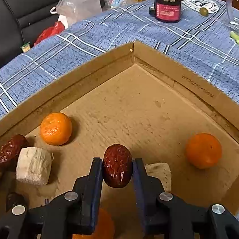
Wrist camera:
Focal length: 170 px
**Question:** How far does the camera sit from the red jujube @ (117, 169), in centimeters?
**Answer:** That's 11.2 centimetres.

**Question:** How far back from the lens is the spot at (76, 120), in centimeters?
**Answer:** Approximately 19.1 centimetres.

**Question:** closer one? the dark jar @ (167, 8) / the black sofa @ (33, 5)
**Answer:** The dark jar sits closer.

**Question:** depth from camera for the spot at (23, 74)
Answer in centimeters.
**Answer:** It's roughly 24.5 centimetres from the lens.

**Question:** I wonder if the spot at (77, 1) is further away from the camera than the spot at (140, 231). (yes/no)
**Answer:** yes

